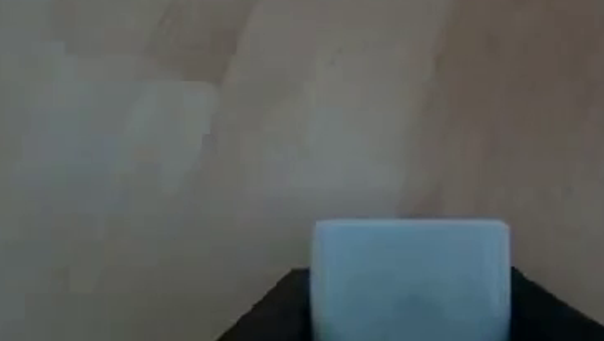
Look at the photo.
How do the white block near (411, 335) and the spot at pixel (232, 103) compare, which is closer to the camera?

The white block near (411, 335)

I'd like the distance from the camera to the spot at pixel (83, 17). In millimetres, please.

117 mm

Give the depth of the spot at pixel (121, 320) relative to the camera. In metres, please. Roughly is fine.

0.11 m

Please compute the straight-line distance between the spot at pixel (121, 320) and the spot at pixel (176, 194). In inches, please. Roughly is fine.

1 in

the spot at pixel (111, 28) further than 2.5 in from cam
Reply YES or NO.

YES

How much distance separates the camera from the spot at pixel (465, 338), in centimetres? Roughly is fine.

8 cm

